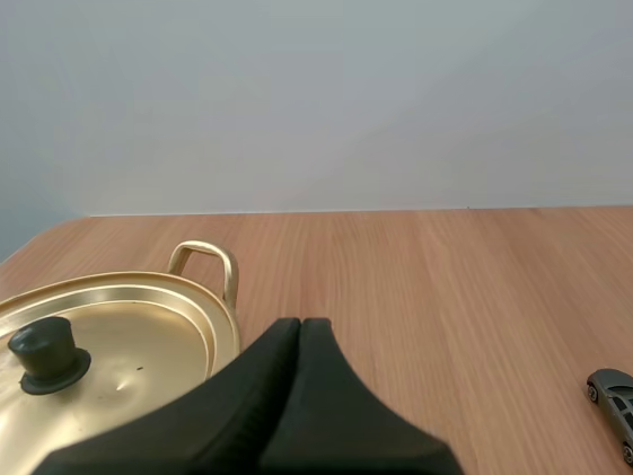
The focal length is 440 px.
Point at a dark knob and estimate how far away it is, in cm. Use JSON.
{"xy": [49, 351], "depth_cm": 18.9}
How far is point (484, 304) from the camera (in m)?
0.35
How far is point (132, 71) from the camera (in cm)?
43.3
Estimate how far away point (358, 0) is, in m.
0.40
